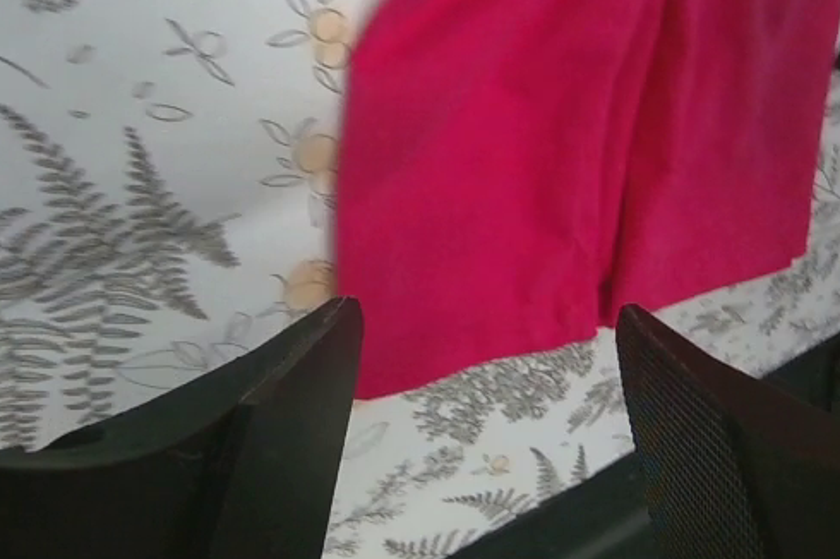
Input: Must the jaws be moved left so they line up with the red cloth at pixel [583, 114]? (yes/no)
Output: no
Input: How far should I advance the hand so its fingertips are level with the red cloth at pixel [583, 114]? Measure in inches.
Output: 3.7 in
